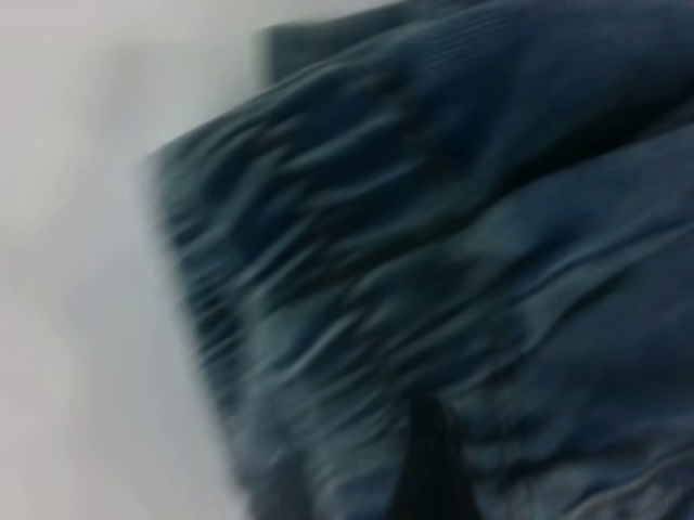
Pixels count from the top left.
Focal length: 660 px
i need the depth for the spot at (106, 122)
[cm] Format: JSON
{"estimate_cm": 22.9}
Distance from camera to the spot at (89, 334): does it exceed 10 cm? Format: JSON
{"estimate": true}
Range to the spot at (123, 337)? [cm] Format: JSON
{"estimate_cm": 25.4}
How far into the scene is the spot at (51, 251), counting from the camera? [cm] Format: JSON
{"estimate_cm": 24.9}
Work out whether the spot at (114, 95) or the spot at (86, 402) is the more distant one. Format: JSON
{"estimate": "spot at (86, 402)"}
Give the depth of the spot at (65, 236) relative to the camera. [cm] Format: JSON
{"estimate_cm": 24.6}
